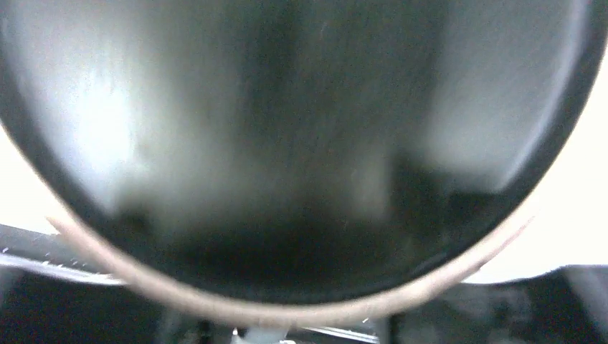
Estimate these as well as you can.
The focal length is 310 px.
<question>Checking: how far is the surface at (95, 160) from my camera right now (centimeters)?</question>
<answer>4.9</answer>
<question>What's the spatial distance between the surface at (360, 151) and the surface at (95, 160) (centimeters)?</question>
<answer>4.2</answer>
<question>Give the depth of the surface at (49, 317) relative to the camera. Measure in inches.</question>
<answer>1.6</answer>
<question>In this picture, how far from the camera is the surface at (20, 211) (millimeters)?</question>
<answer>160</answer>
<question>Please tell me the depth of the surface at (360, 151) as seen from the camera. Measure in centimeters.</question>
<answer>5.0</answer>
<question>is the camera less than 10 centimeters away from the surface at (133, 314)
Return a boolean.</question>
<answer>true</answer>
